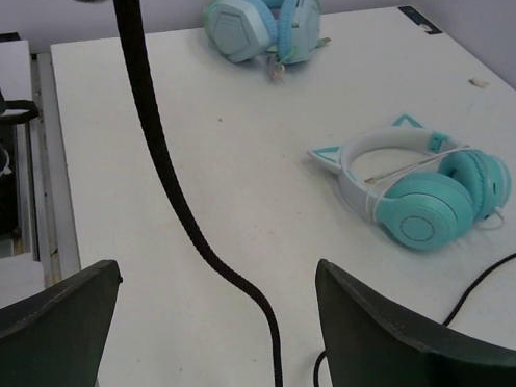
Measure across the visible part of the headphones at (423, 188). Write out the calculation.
Physical size ≈ 18.9 cm
Edge pixels: (330, 147), (486, 217)
Size in the image = √((486 − 330)² + (217 − 147)²) = 171 px
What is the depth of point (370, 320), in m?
0.094
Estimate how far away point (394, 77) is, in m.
0.654
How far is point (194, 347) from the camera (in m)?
0.370
